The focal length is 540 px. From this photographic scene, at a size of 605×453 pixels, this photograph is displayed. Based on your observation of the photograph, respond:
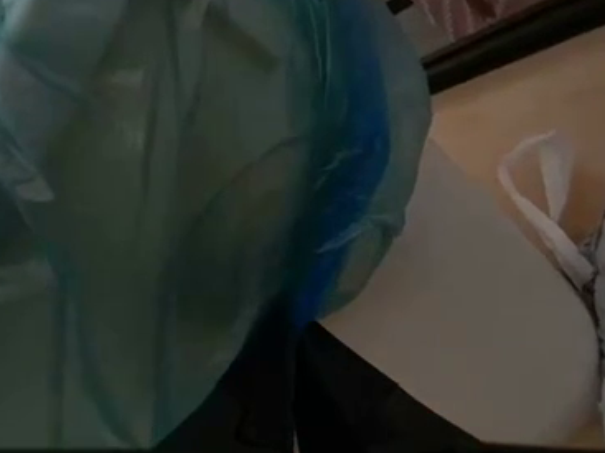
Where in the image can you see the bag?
(325, 282)

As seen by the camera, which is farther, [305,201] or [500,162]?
[500,162]

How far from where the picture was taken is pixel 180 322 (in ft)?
0.362

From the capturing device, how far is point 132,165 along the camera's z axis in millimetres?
99

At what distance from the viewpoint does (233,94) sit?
0.328 feet

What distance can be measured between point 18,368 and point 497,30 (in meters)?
0.356

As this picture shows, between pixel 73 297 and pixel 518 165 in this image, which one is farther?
pixel 518 165

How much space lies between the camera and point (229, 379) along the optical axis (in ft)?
0.241

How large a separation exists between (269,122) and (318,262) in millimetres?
29

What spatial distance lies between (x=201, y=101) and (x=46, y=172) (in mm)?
31

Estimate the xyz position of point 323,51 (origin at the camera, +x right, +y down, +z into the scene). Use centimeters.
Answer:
(0.4, -3.2, 10.2)

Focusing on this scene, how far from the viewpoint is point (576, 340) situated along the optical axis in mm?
234

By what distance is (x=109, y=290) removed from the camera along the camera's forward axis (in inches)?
4.07

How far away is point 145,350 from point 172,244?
2.4cm

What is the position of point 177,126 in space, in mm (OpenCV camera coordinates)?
(-24, -19, 99)

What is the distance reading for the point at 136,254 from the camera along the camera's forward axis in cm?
10.4

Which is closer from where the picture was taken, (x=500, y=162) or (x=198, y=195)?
(x=198, y=195)

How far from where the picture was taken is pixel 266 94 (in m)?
0.101
